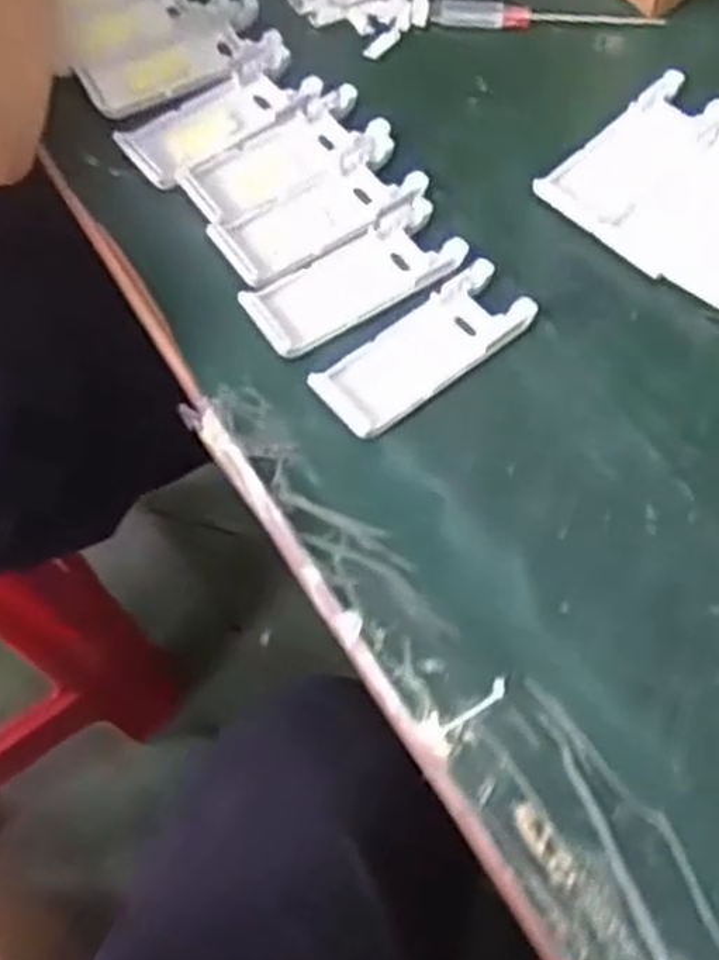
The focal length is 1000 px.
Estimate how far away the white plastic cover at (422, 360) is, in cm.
46.1
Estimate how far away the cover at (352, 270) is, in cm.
47.7
